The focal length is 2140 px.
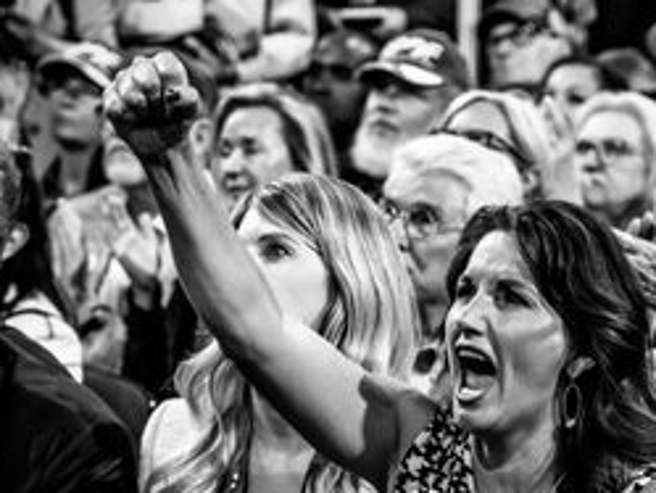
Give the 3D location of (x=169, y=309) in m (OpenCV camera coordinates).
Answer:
(-0.43, 0.17, 5.92)

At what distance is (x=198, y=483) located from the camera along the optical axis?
3.91 metres

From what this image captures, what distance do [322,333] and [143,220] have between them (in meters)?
2.44

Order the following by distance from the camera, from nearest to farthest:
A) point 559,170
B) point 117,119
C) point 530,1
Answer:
point 117,119, point 559,170, point 530,1

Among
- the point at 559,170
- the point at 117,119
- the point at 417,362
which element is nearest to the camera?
the point at 117,119

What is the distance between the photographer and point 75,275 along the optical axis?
6.63 metres

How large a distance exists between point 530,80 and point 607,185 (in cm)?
143

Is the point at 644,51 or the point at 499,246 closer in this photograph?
the point at 499,246

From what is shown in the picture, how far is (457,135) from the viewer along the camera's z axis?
5.70m

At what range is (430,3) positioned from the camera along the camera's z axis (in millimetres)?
8236

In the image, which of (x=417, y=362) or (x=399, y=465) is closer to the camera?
(x=399, y=465)

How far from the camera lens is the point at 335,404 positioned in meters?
3.34

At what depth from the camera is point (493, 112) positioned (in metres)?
6.02

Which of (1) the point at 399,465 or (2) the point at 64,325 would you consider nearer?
(1) the point at 399,465

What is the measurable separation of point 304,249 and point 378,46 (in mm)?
3919

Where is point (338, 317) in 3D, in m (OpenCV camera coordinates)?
(0.02, 0.14, 4.09)

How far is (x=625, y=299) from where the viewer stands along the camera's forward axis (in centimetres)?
332

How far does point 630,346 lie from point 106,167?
3812mm

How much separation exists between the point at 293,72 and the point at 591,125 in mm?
1533

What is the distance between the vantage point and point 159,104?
10.0ft

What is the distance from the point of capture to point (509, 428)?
329 cm

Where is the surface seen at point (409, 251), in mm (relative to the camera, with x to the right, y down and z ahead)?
(198, 13, 5187)

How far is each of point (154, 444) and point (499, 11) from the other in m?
4.10
